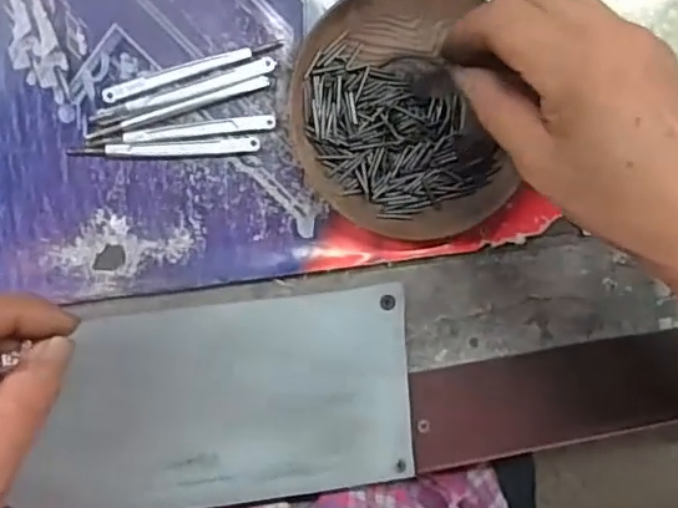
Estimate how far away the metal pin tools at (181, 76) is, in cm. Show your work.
Endpoints: (101, 98), (281, 41)
True size ≈ 8.7 cm
Size in the image = sqrt((281 - 101)^2 + (98 - 41)^2) = 189 px
Focal length ≈ 710 px
Depth = focal length * true size / size in the image = 710 * 8.7 / 189 = 32.7 cm
